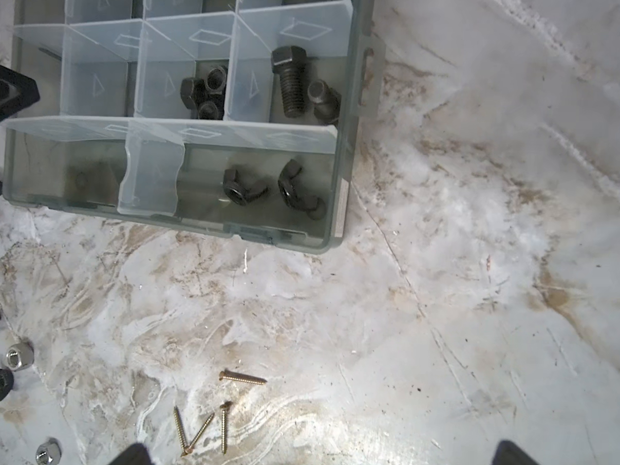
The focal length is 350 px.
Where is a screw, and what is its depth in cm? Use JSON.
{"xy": [235, 376], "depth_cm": 28.4}
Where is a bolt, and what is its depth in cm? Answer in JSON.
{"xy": [289, 59], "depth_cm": 23.7}
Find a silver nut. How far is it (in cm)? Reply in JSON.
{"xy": [19, 357], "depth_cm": 35.0}
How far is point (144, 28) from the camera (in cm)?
23.8
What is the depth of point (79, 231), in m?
0.336
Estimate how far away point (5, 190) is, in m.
0.297
